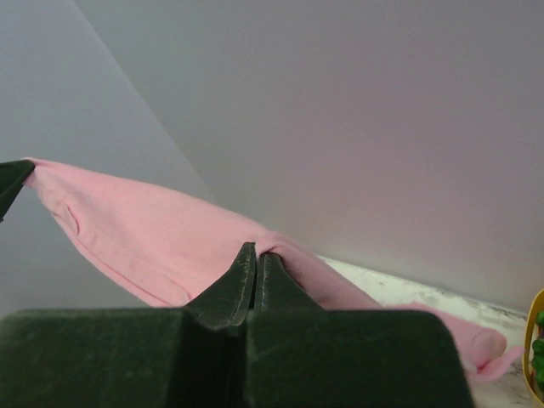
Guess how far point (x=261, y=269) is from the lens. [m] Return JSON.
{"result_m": 0.109}
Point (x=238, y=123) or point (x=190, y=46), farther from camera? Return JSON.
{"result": "point (x=238, y=123)"}
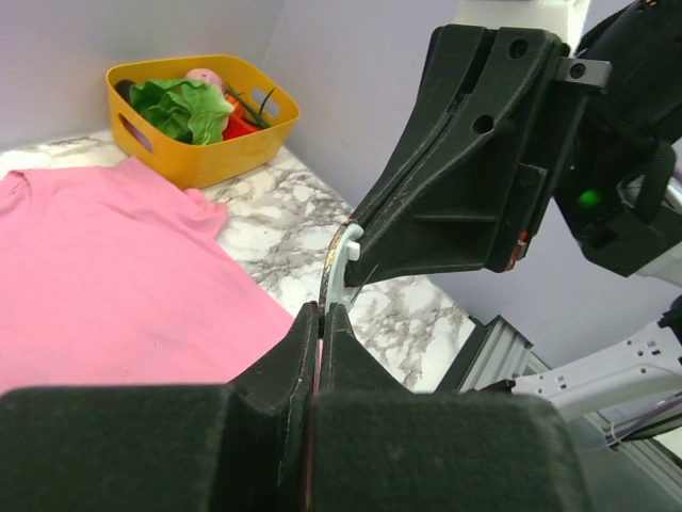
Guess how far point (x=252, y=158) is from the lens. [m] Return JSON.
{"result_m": 0.778}
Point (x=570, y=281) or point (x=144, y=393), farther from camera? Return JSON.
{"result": "point (x=570, y=281)"}
